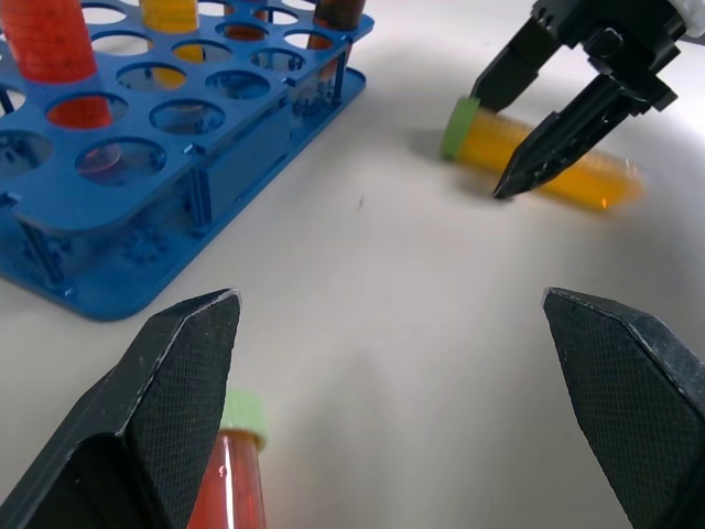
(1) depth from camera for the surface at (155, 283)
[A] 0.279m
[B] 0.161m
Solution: B
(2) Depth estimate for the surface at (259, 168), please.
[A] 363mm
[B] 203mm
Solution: B
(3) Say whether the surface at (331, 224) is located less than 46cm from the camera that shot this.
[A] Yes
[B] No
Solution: A
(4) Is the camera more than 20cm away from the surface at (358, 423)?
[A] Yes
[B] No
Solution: B
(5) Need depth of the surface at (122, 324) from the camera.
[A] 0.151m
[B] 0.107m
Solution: A
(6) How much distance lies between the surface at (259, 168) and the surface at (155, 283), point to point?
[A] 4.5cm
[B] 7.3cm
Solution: B
